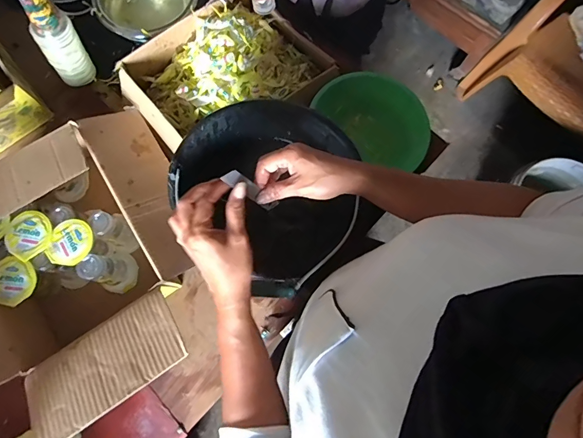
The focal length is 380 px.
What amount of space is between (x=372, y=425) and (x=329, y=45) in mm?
810

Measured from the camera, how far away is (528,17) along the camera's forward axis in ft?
4.163

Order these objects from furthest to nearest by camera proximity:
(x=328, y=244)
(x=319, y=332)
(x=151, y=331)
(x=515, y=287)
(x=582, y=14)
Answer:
(x=582, y=14)
(x=328, y=244)
(x=151, y=331)
(x=319, y=332)
(x=515, y=287)

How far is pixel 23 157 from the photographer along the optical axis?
601 millimetres

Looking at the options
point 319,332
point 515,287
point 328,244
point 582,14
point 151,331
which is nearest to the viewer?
point 515,287

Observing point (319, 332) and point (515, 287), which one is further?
point (319, 332)

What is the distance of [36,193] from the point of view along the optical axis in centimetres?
58.5

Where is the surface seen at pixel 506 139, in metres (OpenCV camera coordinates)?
(0.889, -0.334, 1.600)

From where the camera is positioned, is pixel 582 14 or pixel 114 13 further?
pixel 582 14

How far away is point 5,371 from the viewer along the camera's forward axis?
0.547 meters

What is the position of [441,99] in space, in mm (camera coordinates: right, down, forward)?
(652, -527, 1651)

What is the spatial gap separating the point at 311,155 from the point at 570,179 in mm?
1201

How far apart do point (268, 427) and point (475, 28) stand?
1.524 metres

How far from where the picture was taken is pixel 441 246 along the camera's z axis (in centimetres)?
31.0

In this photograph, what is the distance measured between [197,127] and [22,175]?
31.4 centimetres

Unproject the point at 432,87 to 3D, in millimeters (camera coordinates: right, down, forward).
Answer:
(610, -577, 1639)

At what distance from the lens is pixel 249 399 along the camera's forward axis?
1.293ft

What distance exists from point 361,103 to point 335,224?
25.4 centimetres

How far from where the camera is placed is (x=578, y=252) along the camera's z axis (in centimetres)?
25.3

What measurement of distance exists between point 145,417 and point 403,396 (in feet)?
1.858

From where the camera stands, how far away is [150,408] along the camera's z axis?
2.163 ft

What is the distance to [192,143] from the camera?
54.3 cm
